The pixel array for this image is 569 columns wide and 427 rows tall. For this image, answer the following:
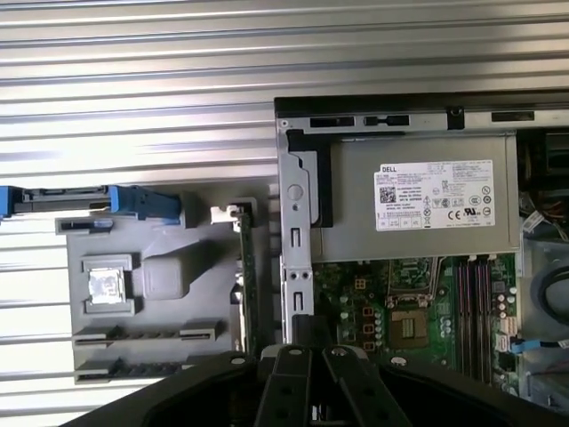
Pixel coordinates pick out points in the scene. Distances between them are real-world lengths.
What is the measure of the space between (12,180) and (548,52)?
0.600 m

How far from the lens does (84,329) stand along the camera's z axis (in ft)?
1.195

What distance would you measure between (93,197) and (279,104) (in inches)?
5.17

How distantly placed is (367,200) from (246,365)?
14.6 centimetres

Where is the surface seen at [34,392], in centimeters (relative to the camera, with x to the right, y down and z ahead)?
(-27.4, 19.1, 37.9)

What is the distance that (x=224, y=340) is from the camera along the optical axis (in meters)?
0.371

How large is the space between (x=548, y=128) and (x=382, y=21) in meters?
0.232

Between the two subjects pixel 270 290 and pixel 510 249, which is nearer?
pixel 510 249

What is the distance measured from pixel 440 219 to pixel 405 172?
0.038m

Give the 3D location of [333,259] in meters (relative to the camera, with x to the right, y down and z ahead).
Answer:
(0.031, 0.026, 0.224)

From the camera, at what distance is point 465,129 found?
21.6cm

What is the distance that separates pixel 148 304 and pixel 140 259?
49 millimetres

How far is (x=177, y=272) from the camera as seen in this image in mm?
235

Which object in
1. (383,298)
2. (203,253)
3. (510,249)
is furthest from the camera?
(383,298)

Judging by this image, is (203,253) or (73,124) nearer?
(203,253)

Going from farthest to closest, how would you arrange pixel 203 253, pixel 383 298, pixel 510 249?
1. pixel 383 298
2. pixel 203 253
3. pixel 510 249

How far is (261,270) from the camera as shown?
1.239 feet

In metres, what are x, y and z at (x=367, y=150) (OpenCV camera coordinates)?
(0.052, -0.043, 0.224)

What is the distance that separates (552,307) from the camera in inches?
15.17

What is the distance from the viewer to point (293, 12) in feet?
1.243

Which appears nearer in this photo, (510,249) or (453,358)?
(510,249)

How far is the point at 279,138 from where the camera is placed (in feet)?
0.694

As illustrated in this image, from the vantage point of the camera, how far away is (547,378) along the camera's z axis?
1.238 feet
